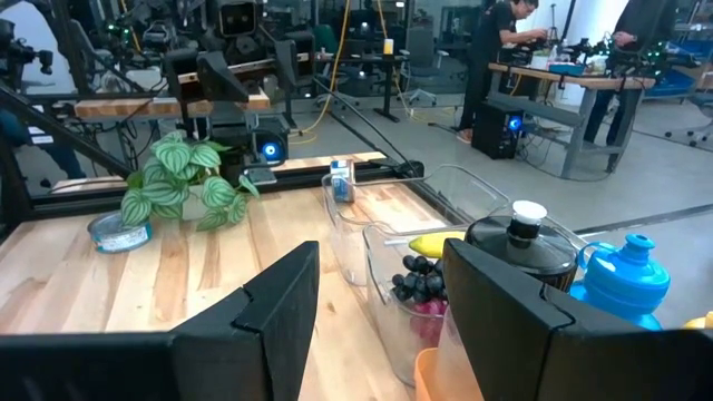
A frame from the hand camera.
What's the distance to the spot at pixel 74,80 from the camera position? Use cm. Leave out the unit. 164.8
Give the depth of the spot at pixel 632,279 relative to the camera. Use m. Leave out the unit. 0.240
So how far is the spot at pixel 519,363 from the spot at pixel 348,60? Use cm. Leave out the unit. 471.3
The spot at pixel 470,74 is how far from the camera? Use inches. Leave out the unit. 141.9
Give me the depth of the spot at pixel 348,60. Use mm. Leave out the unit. 4443
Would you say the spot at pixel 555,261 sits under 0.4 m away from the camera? yep
